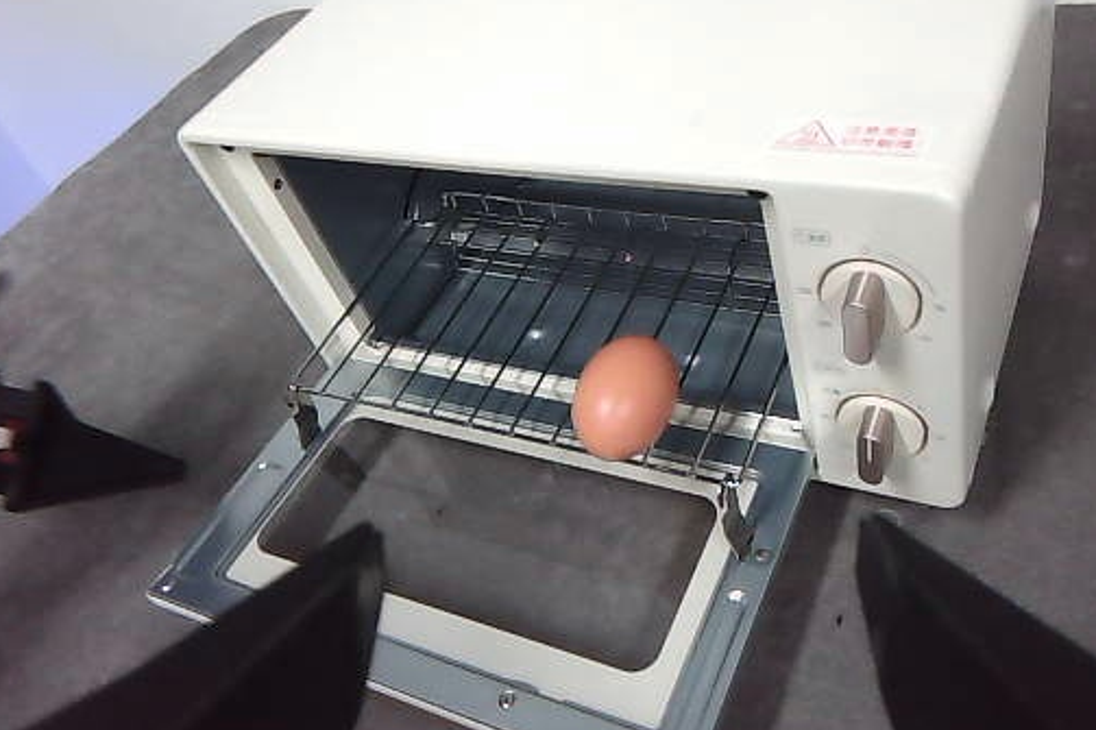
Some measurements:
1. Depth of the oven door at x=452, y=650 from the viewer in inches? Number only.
17.7
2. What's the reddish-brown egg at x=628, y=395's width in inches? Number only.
1.7
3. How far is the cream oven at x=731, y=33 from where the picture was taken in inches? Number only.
16.0
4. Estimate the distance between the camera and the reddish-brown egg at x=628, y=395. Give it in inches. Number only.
16.6
